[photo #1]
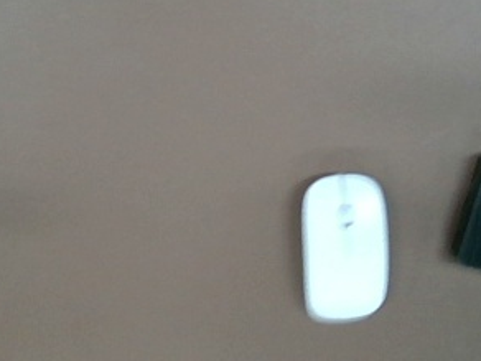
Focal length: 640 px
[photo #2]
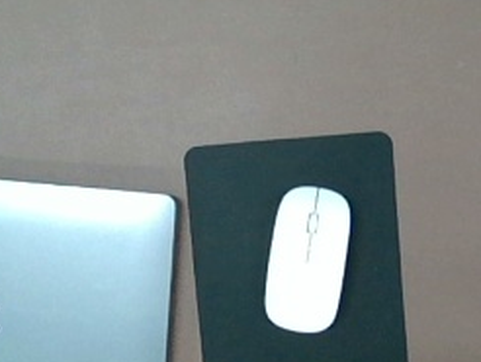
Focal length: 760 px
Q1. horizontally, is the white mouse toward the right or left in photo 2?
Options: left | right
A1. right

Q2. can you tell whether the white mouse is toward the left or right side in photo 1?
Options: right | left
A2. right

